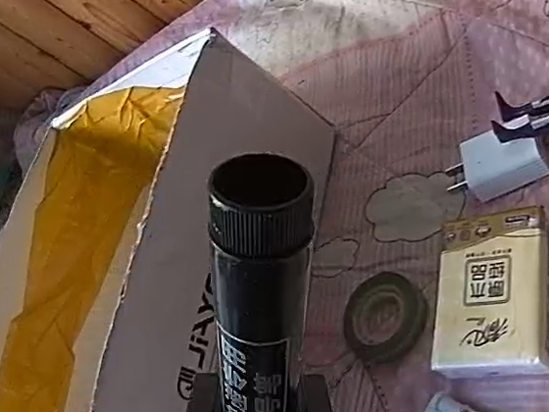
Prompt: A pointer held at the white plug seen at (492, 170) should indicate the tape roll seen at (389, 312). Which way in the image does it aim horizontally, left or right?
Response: left

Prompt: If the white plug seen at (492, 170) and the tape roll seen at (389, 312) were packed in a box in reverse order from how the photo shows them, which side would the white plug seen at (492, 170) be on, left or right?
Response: left

